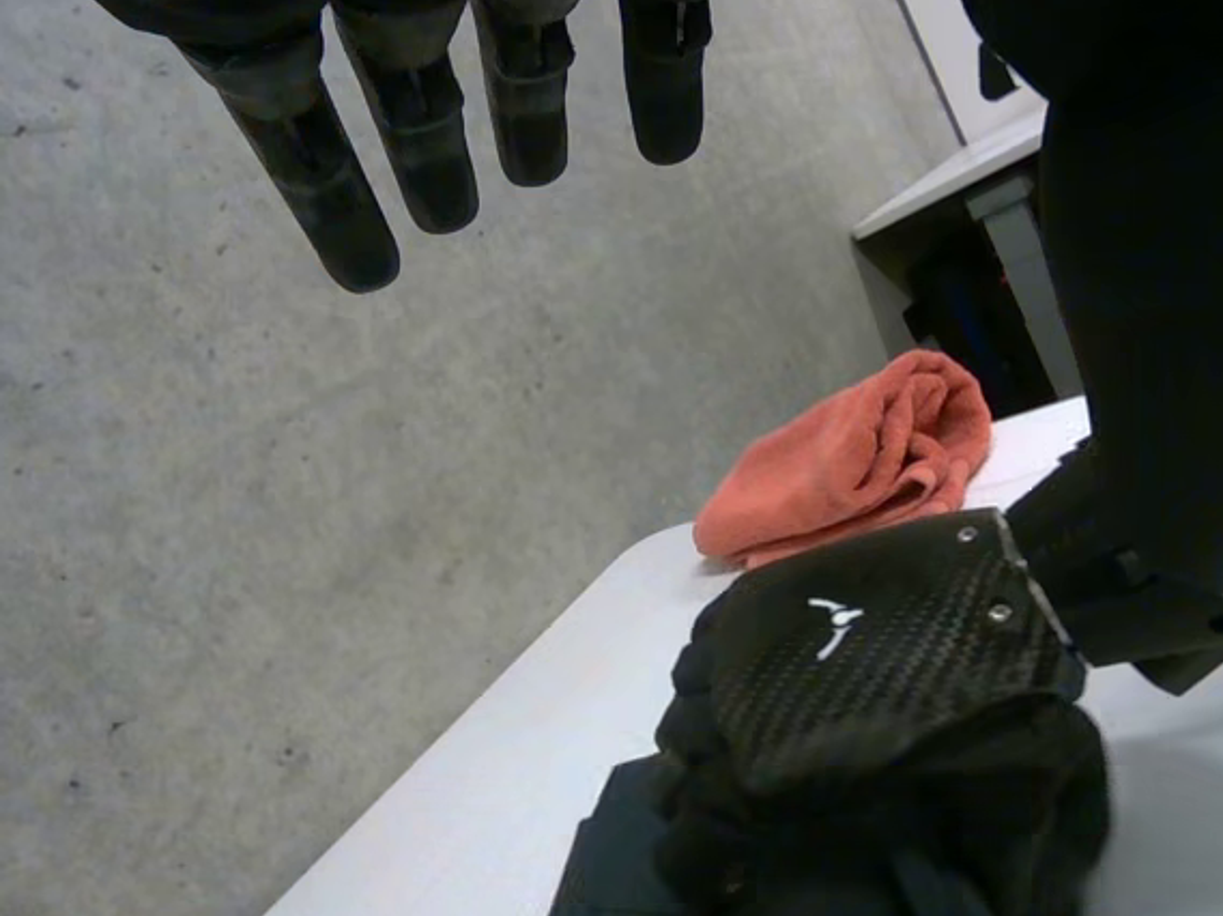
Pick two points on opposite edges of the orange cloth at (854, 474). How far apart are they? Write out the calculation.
True span ≈ 24.6 cm
Edge pixels: (715, 555), (983, 400)
Apparent span = √((983 − 715)² + (555 − 400)²) = 310 px
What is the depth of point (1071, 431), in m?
0.61
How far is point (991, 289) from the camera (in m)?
1.73
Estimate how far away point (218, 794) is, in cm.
59.2
